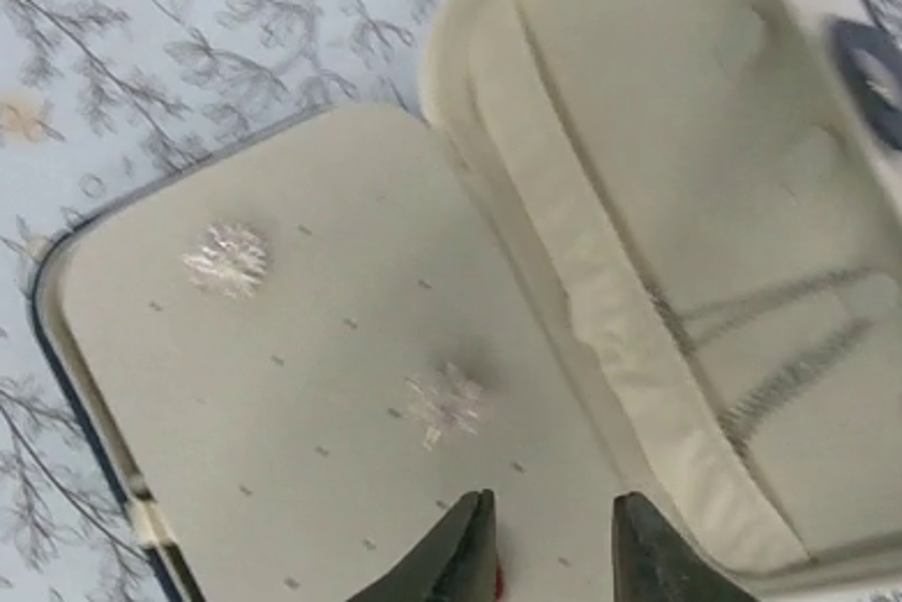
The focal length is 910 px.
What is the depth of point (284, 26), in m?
0.262
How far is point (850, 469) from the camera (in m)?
0.186
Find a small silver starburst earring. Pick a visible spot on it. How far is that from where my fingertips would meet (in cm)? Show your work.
Where the fingertips would meet: pixel (555, 513), depth ≈ 14.9 cm
Small silver starburst earring: pixel (224, 264), depth ≈ 22.1 cm
Forward = object depth - fingertip depth = 22.1 - 14.9 = 7.2 cm
Right of the fingertips ≈ -8.1 cm
Down from the fingertips ≈ -5.2 cm
Distance = sqrt(forward^2 + right^2 + down^2) = sqrt(7.2^2 + (-8.1)^2 + (-5.2)^2) = 12.0 cm
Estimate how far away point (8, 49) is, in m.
0.256
